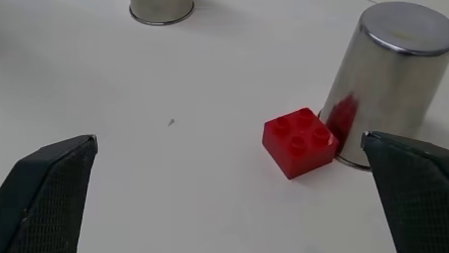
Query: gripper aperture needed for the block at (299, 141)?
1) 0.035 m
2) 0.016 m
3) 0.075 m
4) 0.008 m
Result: 1
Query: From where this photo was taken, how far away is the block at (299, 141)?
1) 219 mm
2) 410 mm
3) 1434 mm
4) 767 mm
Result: 1
